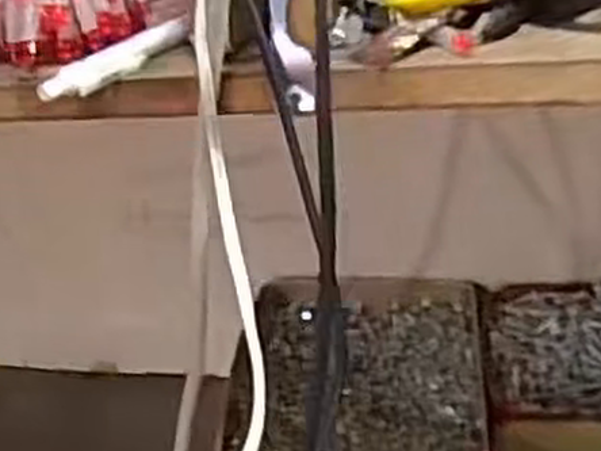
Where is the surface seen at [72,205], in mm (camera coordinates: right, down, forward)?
(-161, -15, 754)

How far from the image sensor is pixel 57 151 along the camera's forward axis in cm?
74.3

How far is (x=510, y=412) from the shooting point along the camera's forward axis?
0.58 meters

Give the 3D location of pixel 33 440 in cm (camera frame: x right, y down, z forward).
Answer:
(-17.9, 14.6, 70.9)

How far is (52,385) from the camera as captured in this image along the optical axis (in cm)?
76.4

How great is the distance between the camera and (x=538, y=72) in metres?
0.39

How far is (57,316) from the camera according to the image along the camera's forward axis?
30.26 inches

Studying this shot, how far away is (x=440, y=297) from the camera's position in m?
0.72

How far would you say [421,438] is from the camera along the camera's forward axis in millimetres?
620

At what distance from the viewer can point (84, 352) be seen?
2.529 feet

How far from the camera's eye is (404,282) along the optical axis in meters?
0.73
